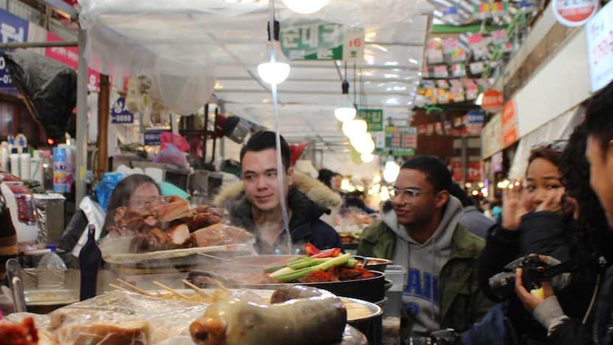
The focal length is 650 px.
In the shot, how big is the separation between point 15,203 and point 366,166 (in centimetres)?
4070

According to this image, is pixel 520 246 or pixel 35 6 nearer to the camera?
pixel 520 246

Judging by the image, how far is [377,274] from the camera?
244 centimetres

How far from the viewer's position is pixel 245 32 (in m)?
6.75

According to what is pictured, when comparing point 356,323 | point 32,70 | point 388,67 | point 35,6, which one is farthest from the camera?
point 35,6

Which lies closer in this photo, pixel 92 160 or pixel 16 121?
pixel 92 160

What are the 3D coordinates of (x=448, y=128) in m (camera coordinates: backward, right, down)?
(-32.01, 6.74, -2.10)

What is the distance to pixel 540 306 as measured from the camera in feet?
9.99

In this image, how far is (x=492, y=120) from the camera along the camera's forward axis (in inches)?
999

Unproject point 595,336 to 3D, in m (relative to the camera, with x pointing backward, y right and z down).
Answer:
(-2.51, 1.07, 0.61)

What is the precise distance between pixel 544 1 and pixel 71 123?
12.4 metres

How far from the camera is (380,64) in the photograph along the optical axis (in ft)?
32.2

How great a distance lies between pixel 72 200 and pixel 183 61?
2.11 m

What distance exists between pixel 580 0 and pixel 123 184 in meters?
9.02

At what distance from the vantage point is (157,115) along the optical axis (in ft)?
26.5

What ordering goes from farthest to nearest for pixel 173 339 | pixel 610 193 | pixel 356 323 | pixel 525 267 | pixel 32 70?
pixel 32 70
pixel 525 267
pixel 610 193
pixel 356 323
pixel 173 339

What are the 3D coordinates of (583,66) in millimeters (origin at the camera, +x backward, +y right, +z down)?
(-12127, 4880, -1882)

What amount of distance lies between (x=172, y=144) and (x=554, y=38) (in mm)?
10039

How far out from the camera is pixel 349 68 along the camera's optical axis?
10096mm

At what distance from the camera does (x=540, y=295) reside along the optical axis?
10.6ft

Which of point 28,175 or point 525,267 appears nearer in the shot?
point 525,267

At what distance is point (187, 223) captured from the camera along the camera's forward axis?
9.32ft

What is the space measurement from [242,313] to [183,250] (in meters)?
1.34
